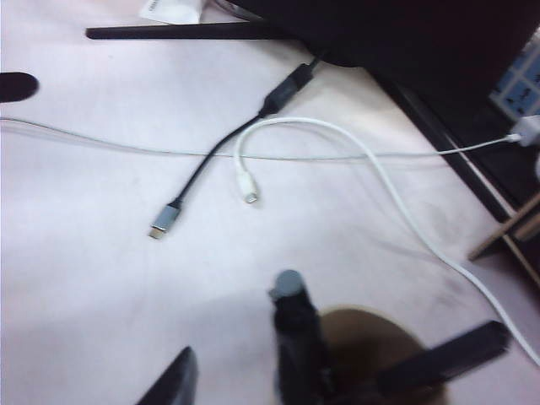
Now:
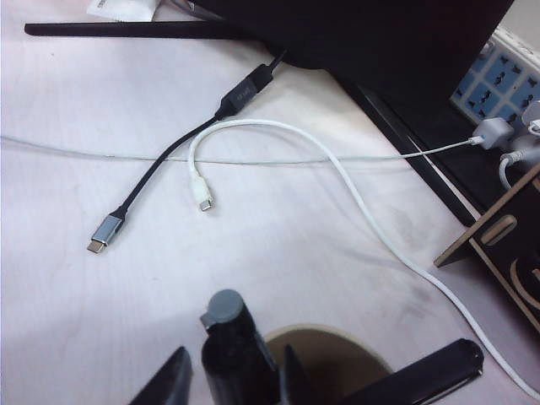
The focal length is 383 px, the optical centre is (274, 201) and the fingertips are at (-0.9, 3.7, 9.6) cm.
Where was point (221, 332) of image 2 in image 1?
[287, 303]
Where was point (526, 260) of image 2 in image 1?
out of view
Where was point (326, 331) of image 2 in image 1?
[369, 312]
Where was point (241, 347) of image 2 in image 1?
[305, 316]
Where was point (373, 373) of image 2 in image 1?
[408, 350]
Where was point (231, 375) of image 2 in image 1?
[299, 337]
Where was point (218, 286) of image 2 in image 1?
[263, 271]
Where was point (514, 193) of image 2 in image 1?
out of view
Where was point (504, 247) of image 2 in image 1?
[537, 243]
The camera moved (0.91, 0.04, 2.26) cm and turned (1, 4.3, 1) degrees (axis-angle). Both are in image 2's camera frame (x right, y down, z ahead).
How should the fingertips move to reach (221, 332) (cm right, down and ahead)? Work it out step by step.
Match in image 1: (287, 303)
Lens distortion: small
Corrected for the turn = (287, 303) rotated by (-1, -4.3, -1) degrees = (260, 310)
Shift in x = 260 − 221 = 39 px
Pixels from centre = 260 − 274 = -14 px
Depth = (focal length × move right − pixels from centre × move ahead) ÷ shift = (383 × 0.91 − (-14) × 2.26) ÷ 39 = (348.53 − (-31.64)) ÷ 39 = 380.17 ÷ 39 = 9.7 cm
Right of the camera = (x − centre x) × depth ÷ focal length = (221 − 274) × 9.7 ÷ 383 = -1.3 cm
Down from the camera = (y − centre y) × depth ÷ focal length = (332 − 201) × 9.7 ÷ 383 = 3.3 cm
Offset = (right, down, depth) − fingertips = (-1.3, 3.3, 9.7) − (-0.9, 3.7, 9.6) = (-0.4, -0.4, 0.1) cm
Would the fingertips close on that exact spot? yes
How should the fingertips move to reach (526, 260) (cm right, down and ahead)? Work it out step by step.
Match in image 1: out of view, so can't triangulate
Depth by eye ≈ 24.2 cm
Right of the camera = (x − centre x) × depth ÷ focal length = (526 − 274) × 24.2 ÷ 383 = 15.9 cm
Down from the camera = (y − centre y) × depth ÷ focal length = (260 − 201) × 24.2 ÷ 383 = 3.7 cm
Offset = (right, down, depth) − fingertips = (15.9, 3.7, 24.2) − (-0.9, 3.7, 9.6) = (16.8, 0.0, 14.6) cm
Would the fingertips close on that exact spot? no
